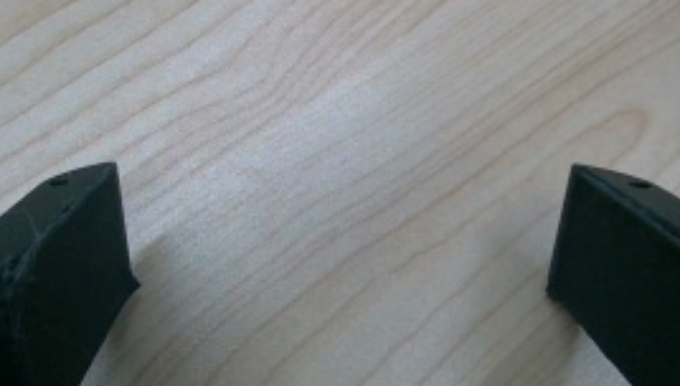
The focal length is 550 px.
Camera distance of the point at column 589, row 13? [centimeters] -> roughly 14.1 centimeters
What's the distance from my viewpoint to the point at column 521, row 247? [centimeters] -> roughly 11.3 centimeters
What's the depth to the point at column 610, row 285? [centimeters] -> roughly 8.5 centimeters
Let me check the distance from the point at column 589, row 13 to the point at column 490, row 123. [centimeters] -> roughly 4.3 centimeters
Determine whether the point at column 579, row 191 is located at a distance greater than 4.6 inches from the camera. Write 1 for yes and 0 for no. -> 0
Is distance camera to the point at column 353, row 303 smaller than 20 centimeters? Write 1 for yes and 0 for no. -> 1
